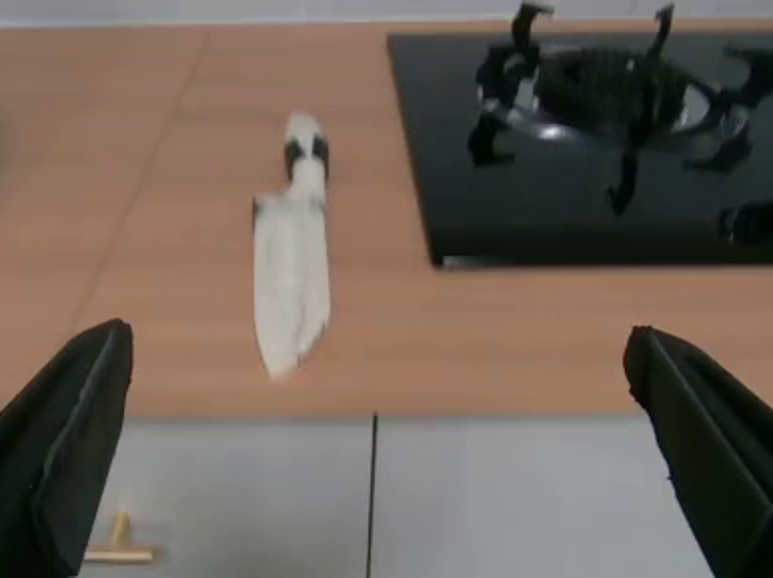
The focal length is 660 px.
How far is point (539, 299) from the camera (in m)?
0.365
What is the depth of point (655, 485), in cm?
36.6
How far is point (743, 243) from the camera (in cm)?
39.5
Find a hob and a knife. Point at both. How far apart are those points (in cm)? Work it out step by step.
Hob: at (639, 121), depth ~ 49.8 cm
Knife: at (295, 261), depth ~ 36.3 cm
Offset in the image plane ~ 28.5 cm
Depth offset = 49.8 - 36.3 = 13.5 cm
Distance = sqrt(offset in the image plane**2 + depth offset**2) = sqrt(28.5**2 + 13.5**2) = 31.5 cm
